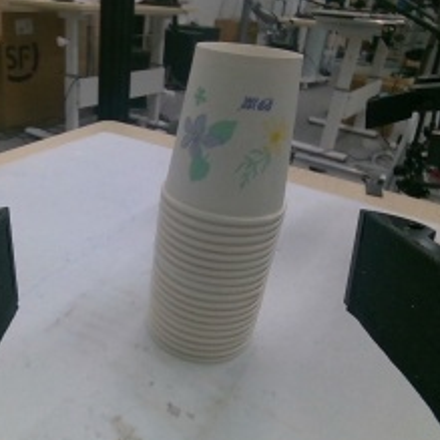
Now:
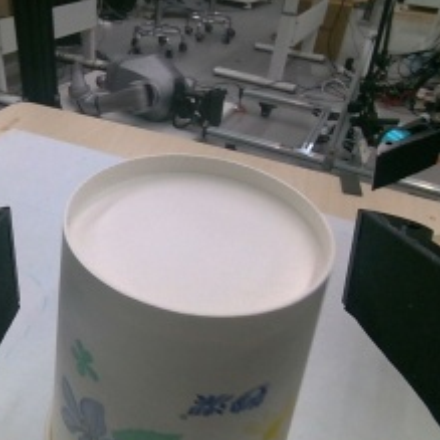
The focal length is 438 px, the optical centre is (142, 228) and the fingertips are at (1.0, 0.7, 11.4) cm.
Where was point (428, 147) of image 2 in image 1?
[406, 104]
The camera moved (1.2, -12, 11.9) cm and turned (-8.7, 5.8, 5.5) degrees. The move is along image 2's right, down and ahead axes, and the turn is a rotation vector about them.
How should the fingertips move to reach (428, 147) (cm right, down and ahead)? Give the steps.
Match in image 1: (406, 104)
Lens distortion: small
Corrected for the turn = (406, 104) rotated by (8.7, -5.8, -5.5) degrees = (346, 14)
Disparity in y = 14 - 147 = -133 px
Pixels from centre = 14 - 228 = -214 px
Depth = (focal length · move down - pixels from centre · move ahead) / disparity = (438 · (-12) - (-214) · 11.9) / (-133) = (-5256 - (-2546.6)) / (-133) = -2709.4 / (-133) = 20.4 cm
Right of the camera ≈ 13.5 cm
Down from the camera ≈ -3.8 cm
From the fingertips = (right, down, depth) - fingertips = (13.5, -3.8, 20.4) - (1.0, 0.7, 11.4) = (12.5, -4.5, 9.0) cm
If I closed now, would that point be between the fingertips? no
